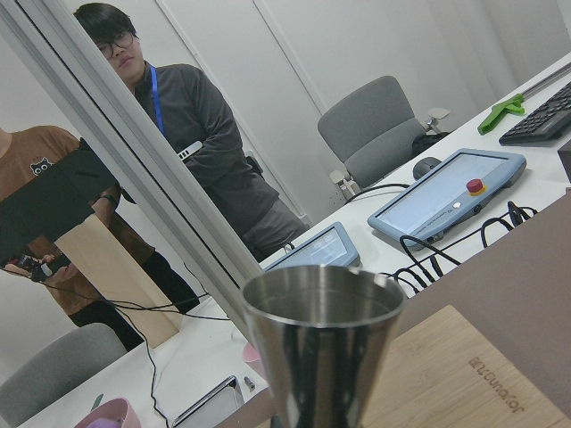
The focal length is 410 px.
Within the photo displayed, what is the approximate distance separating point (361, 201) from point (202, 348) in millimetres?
577

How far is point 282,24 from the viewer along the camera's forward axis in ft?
7.317

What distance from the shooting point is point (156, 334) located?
45.22 inches

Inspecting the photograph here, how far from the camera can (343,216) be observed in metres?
1.166

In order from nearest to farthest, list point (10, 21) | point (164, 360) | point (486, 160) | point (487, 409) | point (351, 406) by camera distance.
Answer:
point (351, 406), point (487, 409), point (10, 21), point (486, 160), point (164, 360)

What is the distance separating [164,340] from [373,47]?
1958 millimetres

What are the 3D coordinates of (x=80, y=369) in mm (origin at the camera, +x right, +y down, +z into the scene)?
(-641, 479, 1294)

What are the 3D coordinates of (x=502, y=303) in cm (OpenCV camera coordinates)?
(23.4, 9.4, 44.8)

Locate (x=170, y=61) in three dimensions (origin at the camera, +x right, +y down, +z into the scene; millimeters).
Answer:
(-604, -816, 2175)

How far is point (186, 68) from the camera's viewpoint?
137.2 centimetres

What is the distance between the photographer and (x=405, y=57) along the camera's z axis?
7.875 feet

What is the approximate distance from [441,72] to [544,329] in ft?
7.757

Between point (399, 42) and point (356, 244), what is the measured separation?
181.4cm

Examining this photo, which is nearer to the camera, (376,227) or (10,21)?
(10,21)

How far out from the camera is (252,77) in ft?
7.443

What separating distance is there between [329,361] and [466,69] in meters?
2.643

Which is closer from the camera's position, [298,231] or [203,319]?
[203,319]

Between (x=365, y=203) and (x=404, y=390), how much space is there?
0.782 m

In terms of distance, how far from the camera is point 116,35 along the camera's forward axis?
1.264 meters

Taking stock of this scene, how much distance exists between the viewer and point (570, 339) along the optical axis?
1.215 feet

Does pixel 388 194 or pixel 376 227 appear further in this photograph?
pixel 388 194

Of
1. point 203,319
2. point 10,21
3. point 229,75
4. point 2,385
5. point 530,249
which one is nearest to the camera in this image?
point 10,21

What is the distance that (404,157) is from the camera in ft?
6.681
